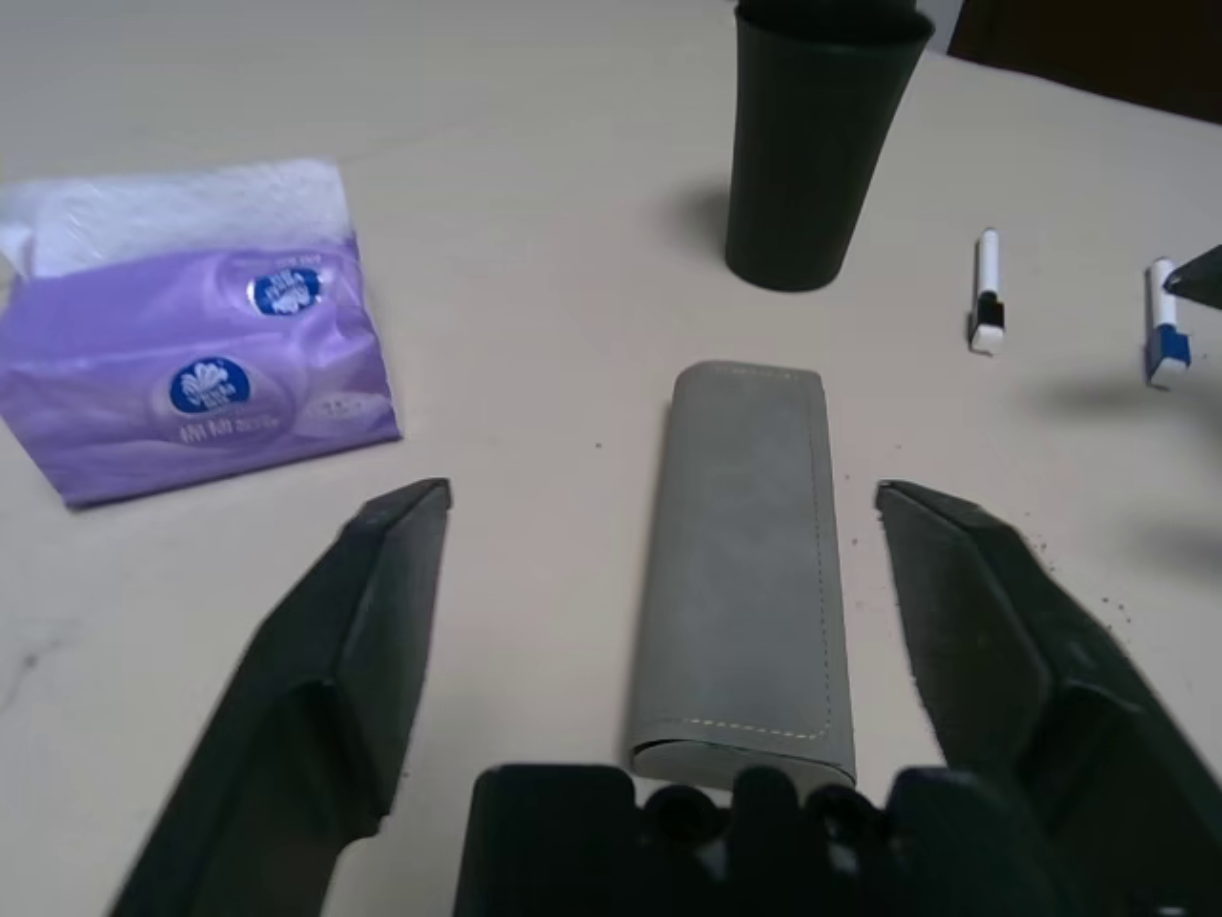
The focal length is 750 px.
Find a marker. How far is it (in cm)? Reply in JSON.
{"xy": [990, 310], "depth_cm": 34.9}
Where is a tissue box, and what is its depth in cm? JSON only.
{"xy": [163, 371], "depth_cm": 23.9}
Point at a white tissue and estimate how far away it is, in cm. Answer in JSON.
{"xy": [73, 224], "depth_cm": 24.8}
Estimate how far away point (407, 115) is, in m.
0.52
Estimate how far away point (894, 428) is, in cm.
30.6
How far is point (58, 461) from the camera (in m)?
0.25
